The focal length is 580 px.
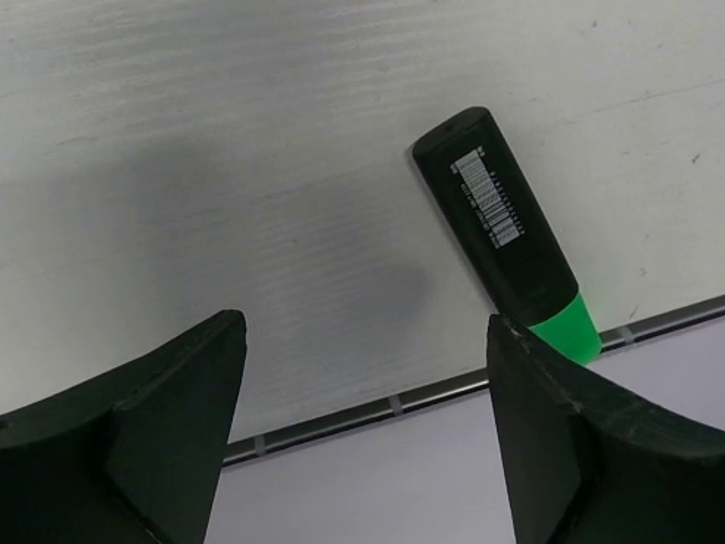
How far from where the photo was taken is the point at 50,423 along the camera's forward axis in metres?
0.079

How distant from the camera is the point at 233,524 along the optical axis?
0.239 metres

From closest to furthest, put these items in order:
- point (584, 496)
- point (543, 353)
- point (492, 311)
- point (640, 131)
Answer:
point (584, 496) → point (543, 353) → point (640, 131) → point (492, 311)

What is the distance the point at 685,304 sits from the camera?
0.224m

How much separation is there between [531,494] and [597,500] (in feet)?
0.109

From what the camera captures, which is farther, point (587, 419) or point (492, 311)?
point (492, 311)

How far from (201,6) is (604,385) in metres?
0.117

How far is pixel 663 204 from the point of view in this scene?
0.193m

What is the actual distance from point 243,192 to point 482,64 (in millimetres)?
73

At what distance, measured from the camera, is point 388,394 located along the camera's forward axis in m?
0.218

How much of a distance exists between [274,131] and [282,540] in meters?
0.182

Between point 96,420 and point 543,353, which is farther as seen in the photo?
point 543,353

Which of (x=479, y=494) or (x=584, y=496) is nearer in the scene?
(x=584, y=496)

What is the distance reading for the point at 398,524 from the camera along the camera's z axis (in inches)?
10.32

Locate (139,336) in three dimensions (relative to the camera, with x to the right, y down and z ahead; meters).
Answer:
(-0.068, 0.020, 0.180)

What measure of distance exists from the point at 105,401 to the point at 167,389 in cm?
1.3

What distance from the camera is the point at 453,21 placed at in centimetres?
14.4

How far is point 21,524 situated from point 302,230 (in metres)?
0.116

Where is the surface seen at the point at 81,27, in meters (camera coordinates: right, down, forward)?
(-0.063, -0.055, 0.129)

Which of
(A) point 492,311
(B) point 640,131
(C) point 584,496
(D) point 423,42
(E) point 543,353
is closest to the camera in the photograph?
(C) point 584,496

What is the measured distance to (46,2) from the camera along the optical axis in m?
0.125

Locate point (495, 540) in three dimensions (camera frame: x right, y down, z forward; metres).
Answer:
(0.067, 0.135, 0.290)

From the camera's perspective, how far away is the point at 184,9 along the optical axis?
0.131m
